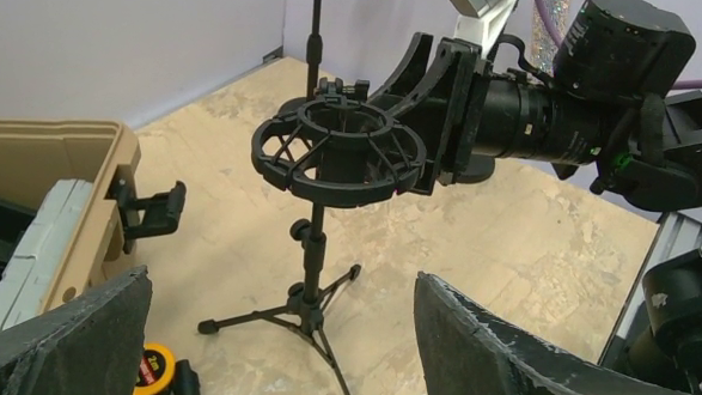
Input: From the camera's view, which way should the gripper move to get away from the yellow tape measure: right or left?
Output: Right.
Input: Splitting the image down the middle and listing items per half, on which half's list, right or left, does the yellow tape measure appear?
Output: Left.
